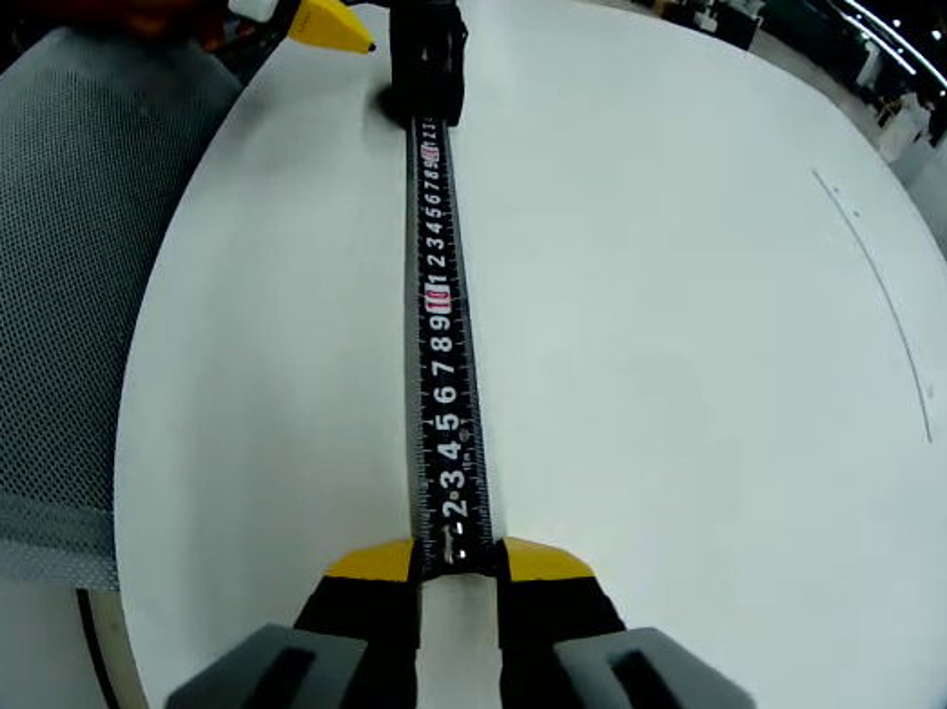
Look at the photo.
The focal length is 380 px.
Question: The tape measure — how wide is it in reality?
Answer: 0.023m

